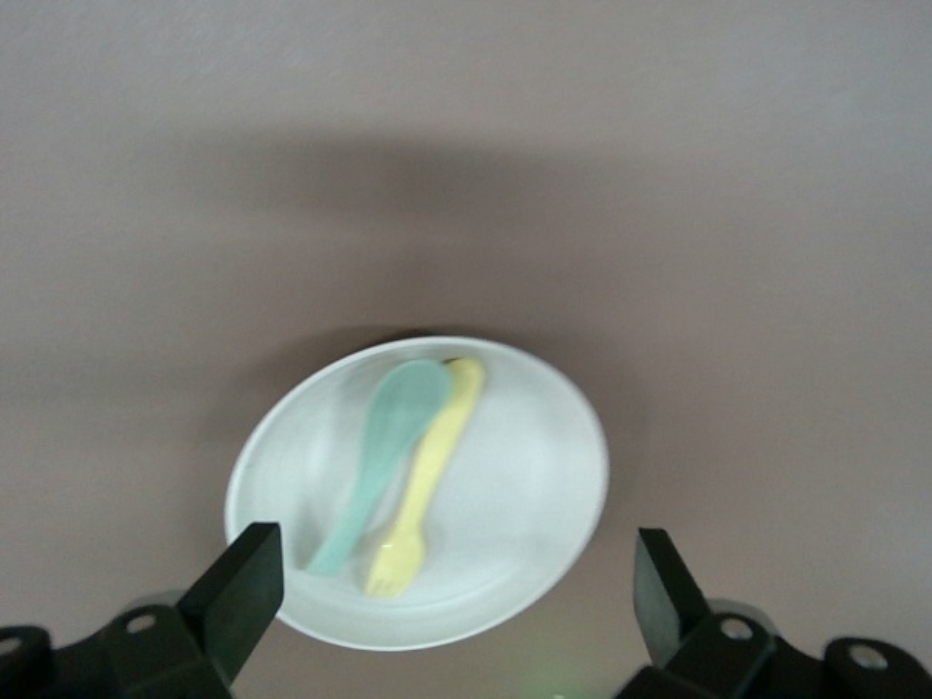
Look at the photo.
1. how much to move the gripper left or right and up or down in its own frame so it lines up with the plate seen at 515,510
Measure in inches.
right by 0.8, then down by 2.4
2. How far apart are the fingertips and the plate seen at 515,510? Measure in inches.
7.9
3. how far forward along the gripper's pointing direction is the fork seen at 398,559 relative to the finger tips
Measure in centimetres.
17.0
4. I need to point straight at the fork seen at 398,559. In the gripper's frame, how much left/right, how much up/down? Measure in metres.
left by 0.047, then down by 0.081
